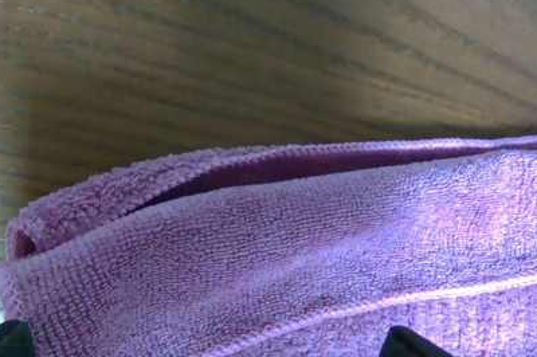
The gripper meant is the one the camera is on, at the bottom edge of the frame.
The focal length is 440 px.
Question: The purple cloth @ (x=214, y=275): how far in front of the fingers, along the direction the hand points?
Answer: 1.2 in.

